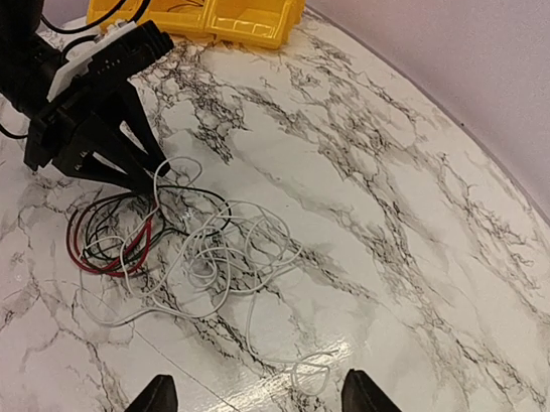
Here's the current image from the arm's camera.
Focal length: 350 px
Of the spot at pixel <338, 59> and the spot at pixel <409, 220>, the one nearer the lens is the spot at pixel <409, 220>.
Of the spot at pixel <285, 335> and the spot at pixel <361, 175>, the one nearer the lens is the spot at pixel <285, 335>.
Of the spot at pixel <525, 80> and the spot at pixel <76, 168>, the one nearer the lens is the spot at pixel <76, 168>.
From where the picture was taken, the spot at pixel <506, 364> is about 25 cm away.
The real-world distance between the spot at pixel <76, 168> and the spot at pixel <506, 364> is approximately 41 cm.
